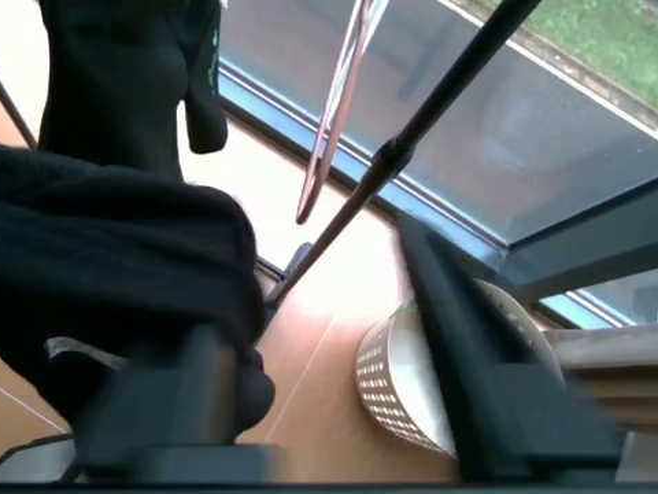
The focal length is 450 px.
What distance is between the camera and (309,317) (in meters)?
1.230

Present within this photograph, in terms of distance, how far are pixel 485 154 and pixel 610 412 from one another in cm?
67.6

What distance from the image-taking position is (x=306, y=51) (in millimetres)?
1143

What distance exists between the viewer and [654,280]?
1.228m

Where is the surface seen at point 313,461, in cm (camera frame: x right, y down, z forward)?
(-4.1, 53.6, 110.7)

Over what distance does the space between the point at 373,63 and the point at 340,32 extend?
0.351 feet

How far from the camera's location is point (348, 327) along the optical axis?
1258 mm

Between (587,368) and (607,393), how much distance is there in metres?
0.064

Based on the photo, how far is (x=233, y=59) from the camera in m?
1.287

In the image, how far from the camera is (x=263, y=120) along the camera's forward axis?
4.428ft

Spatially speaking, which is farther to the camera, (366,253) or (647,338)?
(366,253)

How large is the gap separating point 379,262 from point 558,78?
660mm

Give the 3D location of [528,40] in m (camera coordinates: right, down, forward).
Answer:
(0.371, -0.387, 0.869)

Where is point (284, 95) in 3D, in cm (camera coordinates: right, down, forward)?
(-13.6, -45.4, 132.5)

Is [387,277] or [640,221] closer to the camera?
[640,221]

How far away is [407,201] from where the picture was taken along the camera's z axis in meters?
1.404

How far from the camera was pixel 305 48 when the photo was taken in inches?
44.94

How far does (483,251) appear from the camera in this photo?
4.644 feet

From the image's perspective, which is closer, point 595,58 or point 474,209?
point 595,58

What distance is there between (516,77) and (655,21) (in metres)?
0.229

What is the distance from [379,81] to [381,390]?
0.730 meters
